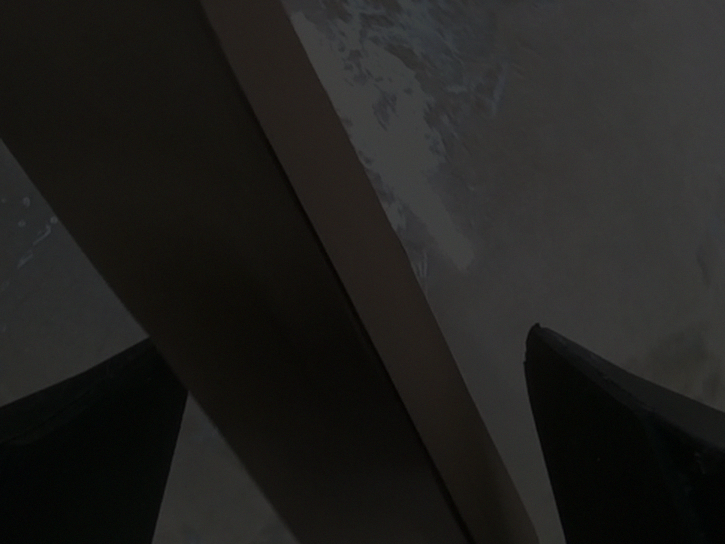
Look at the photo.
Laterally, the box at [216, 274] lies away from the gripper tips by 2.8 cm to the left.
